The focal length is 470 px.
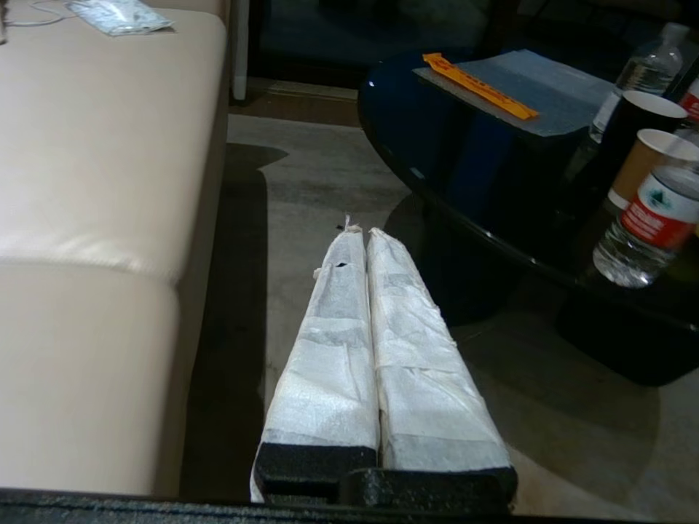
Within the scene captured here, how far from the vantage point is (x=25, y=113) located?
22.85 inches

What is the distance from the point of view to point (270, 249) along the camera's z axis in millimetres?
1132

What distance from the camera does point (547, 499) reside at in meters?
0.802

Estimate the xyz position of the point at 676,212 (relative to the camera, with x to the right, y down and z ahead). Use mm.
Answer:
(319, -48, 481)

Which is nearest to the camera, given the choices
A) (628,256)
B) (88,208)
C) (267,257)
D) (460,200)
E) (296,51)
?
(88,208)

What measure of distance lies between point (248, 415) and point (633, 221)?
0.632 meters

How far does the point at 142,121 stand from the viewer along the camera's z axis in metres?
0.618

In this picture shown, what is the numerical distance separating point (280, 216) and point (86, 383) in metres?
0.922

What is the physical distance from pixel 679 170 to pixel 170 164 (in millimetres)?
543

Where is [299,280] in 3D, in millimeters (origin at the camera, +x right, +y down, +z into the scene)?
(-116, 44, 1070)

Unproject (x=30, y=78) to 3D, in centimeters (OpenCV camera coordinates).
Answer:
(-45.5, -26.1, 64.3)

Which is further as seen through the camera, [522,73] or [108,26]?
[522,73]

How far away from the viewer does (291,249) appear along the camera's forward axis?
1141 mm

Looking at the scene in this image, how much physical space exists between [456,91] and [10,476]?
2.911 ft

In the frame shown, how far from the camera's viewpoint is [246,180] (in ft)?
4.367

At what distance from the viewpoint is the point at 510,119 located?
0.854 metres

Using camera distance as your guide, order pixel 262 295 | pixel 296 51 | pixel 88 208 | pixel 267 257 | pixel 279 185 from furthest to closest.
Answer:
pixel 296 51, pixel 279 185, pixel 267 257, pixel 262 295, pixel 88 208

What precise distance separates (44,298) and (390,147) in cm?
49.0

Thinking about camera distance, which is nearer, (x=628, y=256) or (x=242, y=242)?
(x=628, y=256)

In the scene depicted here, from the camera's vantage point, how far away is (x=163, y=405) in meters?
0.353

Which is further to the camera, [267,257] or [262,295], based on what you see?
[267,257]

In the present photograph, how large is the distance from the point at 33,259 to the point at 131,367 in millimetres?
160

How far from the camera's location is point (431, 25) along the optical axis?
5.979 ft
